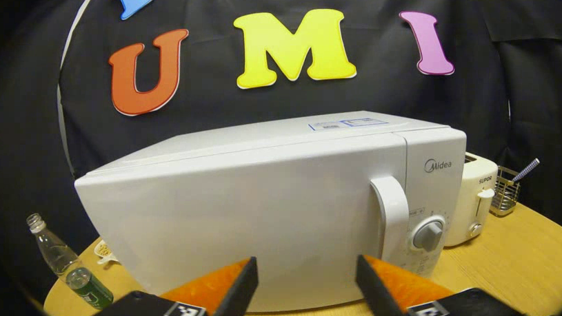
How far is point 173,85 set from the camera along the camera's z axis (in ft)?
1.861

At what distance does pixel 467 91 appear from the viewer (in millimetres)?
546

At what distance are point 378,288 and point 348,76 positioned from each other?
0.628 metres

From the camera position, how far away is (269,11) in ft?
1.776

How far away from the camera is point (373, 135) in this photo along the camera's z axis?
166 mm

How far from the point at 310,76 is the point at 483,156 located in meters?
0.746

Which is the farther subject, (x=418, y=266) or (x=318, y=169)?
(x=418, y=266)

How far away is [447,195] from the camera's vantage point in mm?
162

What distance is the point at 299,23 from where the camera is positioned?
0.553 m

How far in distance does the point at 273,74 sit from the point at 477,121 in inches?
29.65

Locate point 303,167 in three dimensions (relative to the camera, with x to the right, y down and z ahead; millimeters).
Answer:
(16, 8, 155)

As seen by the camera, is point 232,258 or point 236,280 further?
point 232,258

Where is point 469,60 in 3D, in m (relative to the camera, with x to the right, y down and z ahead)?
(0.676, -0.432, 0.512)

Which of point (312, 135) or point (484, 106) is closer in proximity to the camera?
point (312, 135)

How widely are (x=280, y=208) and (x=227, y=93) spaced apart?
1.692ft

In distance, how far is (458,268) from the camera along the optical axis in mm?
214

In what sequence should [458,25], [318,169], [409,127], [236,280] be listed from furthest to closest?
[458,25], [409,127], [318,169], [236,280]

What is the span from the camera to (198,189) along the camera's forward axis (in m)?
0.158

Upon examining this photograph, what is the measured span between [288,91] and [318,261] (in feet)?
1.725

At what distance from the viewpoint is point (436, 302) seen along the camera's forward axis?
56 millimetres

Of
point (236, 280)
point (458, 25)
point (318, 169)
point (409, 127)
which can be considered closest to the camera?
point (236, 280)

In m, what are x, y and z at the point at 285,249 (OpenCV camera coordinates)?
(0.002, 0.090, 0.176)

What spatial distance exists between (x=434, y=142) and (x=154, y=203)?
23.9cm
